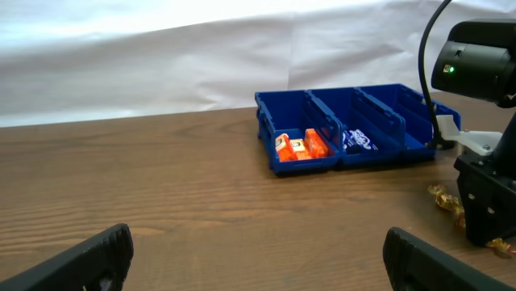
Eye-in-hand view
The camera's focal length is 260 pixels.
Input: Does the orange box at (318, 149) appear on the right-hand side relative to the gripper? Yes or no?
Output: yes
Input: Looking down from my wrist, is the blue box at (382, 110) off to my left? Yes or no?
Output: no
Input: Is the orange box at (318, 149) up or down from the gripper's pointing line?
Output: down
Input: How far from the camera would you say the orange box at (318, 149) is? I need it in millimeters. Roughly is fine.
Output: 406
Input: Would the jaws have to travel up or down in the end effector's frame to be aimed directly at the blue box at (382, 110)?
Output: down
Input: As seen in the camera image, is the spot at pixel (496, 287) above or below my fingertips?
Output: below
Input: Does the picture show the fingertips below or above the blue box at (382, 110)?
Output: below
